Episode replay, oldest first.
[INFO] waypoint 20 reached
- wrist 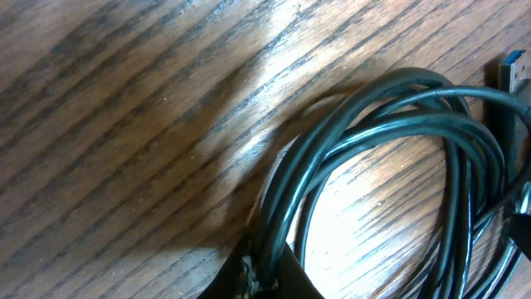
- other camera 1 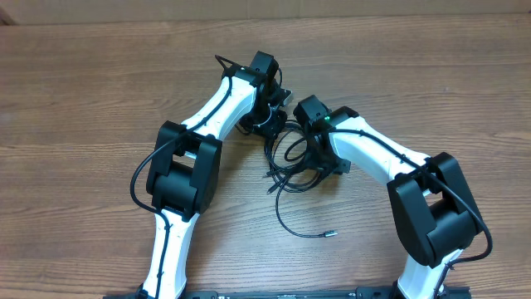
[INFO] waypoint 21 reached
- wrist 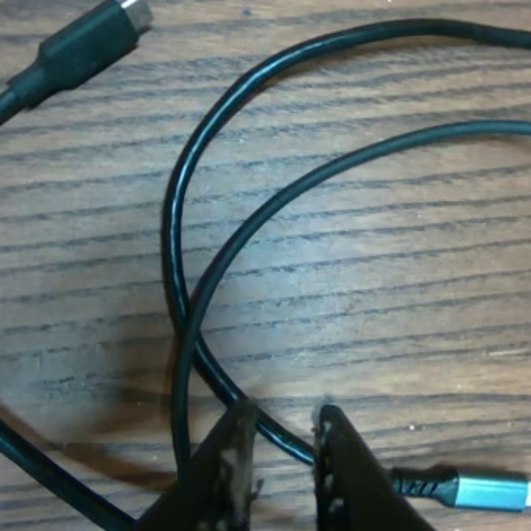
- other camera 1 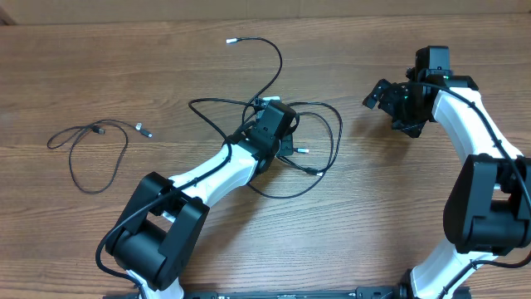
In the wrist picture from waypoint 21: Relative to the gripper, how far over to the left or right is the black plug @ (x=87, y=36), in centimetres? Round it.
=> Left 5 cm
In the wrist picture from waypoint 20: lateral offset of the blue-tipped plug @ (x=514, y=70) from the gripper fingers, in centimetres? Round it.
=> Right 10 cm
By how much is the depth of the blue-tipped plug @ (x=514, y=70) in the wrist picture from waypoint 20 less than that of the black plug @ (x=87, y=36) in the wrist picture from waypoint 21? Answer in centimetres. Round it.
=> 2 cm
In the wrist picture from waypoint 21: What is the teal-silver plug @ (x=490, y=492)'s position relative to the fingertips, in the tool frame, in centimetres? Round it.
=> Right 5 cm; down 5 cm; forward 2 cm
